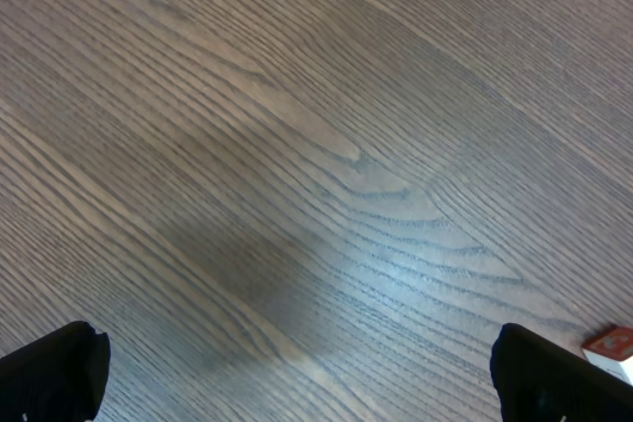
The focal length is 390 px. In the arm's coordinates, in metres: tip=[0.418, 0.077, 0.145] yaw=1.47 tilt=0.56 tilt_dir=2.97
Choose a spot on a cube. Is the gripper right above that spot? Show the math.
Cube: at (625, 352)
Where the gripper would land: (273, 284)
Gap right in the picture ≈ 0.206 m
Gap up in the picture ≈ -0.034 m
Picture right, in the arm's axes = (cos(yaw), sin(yaw)) = (cos(1.47), sin(1.47)) = (0.101, 0.995)
Picture up, in the arm's axes = (-sin(yaw), cos(yaw)) = (-0.995, 0.101)
Move = gap right × picture right + gap up × picture up = 0.206 × (0.101, 0.995) + (-0.034) × (-0.995, 0.101) = (0.055, 0.202) m
New position = tip + move = (0.418, 0.077) + (0.055, 0.202) = (0.473, 0.279) m
Distance to move = √(0.055² + 0.202²) = 0.209 m
Lined up (within 0.02 m)? 0.209 ≥ 0.02, so no
